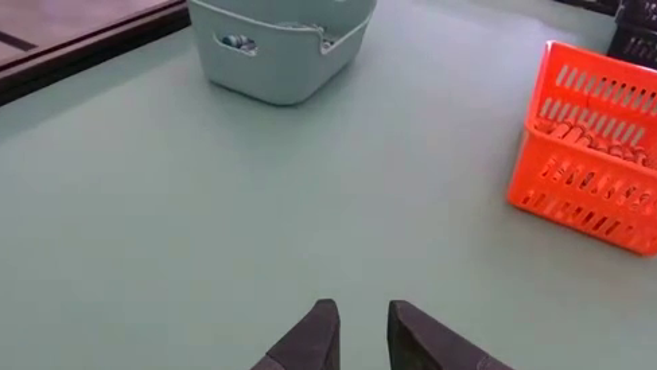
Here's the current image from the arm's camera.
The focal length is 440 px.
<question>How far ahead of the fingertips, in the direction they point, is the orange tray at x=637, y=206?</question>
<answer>Roughly 136 mm.</answer>
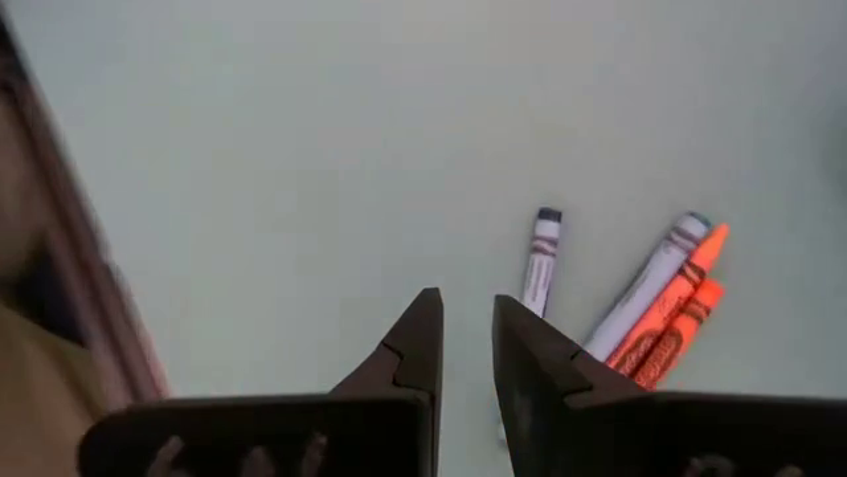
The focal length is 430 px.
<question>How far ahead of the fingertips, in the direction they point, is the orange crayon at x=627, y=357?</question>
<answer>Roughly 37 mm.</answer>
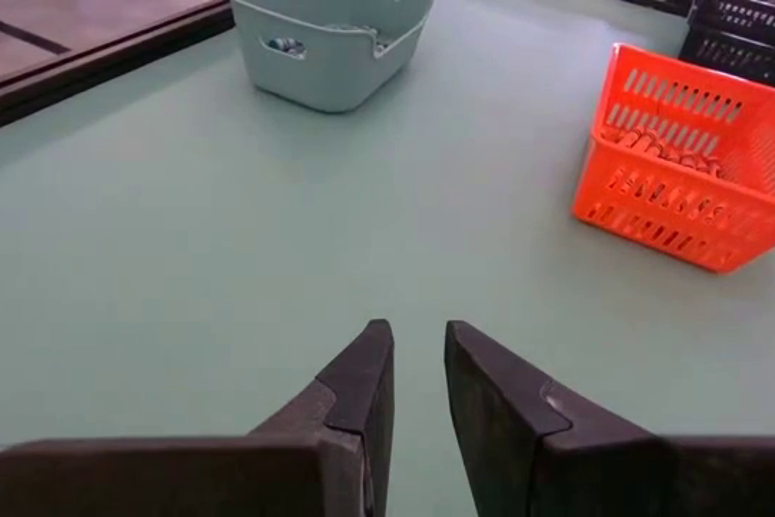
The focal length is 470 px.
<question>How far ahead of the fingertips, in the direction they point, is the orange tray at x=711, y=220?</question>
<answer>Roughly 137 mm.</answer>
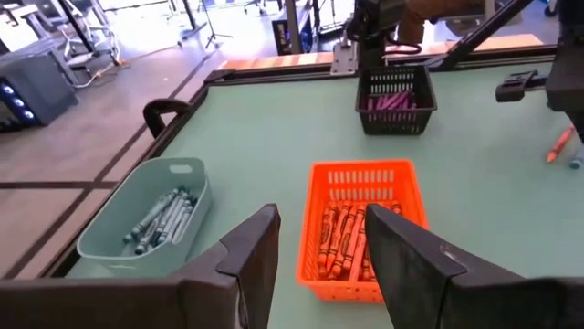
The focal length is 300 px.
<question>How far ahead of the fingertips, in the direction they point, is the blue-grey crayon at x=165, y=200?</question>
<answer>Roughly 265 mm.</answer>
